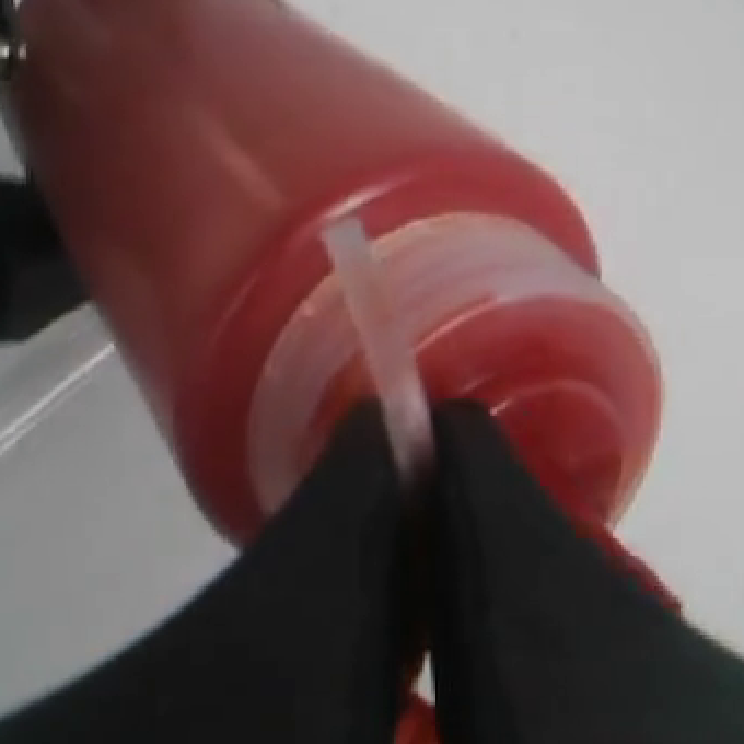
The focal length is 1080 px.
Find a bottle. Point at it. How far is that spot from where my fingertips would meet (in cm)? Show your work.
Where the fingertips would meet: pixel (413, 535), depth ≈ 12.0 cm
Bottle: pixel (198, 128), depth ≈ 16.0 cm
Ahead = object depth - fingertip depth = 16.0 - 12.0 = 4.0 cm
Right of the fingertips ≈ -3.1 cm
Down from the fingertips ≈ -4.9 cm
Distance = √(ahead² + right² + down²) = √(4.0² + (-3.1)² + (-4.9)²) = 7.0 cm
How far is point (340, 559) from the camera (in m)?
0.08
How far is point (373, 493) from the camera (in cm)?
9.3
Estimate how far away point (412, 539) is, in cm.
10.7
